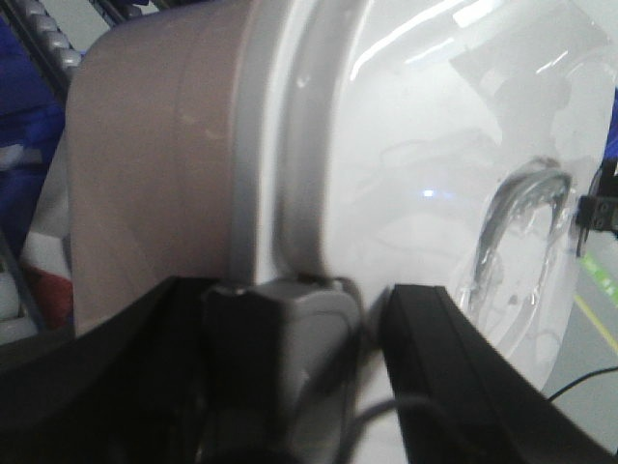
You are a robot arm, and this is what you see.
If you stretched a string from the spot at pixel <545, 401> straight to the grey latch @ <309, 333>, how long would it be? Tell me briefly.
Answer:
Somewhere around 4.0 centimeters.
If you stretched a string from the spot at pixel <535, 284> straight to the spot at pixel <412, 171>, how long would it be? Tell me briefly.
Answer:
Somewhere around 13.3 centimeters.
If you stretched a string from the spot at pixel <475, 201> straight to the spot at pixel <177, 249>, how long would it be? Tell me briefly.
Answer:
Somewhere around 9.0 centimeters.
If you stretched a string from the spot at pixel <190, 333> straight to the spot at pixel <354, 435>, how long would it be? Tell me briefly.
Answer:
Somewhere around 6.0 centimeters.
Is the spot at pixel <545, 401> in excess of 10 centimeters from the lens?
Answer:
no
Is it more than 4.4 centimeters from the camera to the grey latch @ <309, 333>?
Answer:
yes
